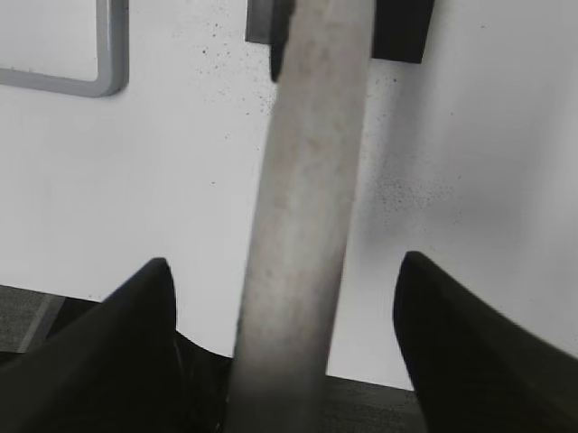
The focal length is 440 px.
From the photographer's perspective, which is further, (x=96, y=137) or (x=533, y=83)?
(x=96, y=137)

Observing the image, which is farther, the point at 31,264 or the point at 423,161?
the point at 31,264

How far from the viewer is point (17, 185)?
0.806 ft

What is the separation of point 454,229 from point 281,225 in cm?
17.1

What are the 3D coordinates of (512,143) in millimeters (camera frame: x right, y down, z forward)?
(103, -26, 207)

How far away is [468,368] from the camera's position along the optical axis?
8.3cm

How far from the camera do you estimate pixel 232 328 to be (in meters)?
0.27

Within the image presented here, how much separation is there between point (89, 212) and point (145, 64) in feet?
0.30

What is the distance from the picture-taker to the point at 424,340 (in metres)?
0.10

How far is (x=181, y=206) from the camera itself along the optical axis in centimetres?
24.0

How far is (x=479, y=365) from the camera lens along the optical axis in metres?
0.08

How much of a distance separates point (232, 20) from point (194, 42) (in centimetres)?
2.1

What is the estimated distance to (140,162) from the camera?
0.23m

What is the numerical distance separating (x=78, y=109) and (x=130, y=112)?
27 millimetres

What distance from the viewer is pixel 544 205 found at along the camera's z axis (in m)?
0.22

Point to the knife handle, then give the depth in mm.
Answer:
[307,199], 78 mm

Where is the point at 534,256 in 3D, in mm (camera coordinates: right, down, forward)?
(124, 29, 228)

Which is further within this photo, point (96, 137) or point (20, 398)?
point (96, 137)
